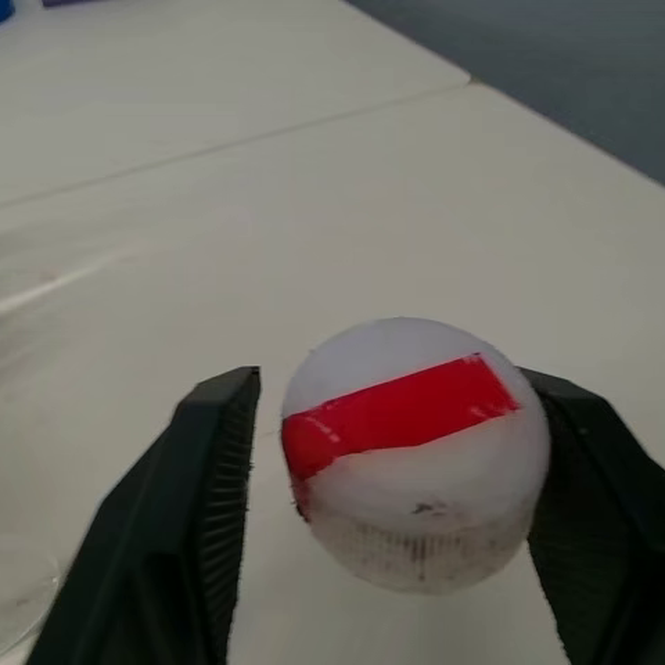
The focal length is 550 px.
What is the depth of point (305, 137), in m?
0.32
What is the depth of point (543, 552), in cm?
7.5
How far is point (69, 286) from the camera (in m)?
0.23
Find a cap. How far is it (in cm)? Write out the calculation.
Location: (416, 442)
Opposite edges: (283, 446), (547, 465)
Size in the image = sqrt((547 - 283)**2 + (465 - 446)**2) = 265 px
Physical size ~ 3.5 cm
Depth = focal length * physical size / size in the image = 550 * 3.5 / 265 = 7.3 cm
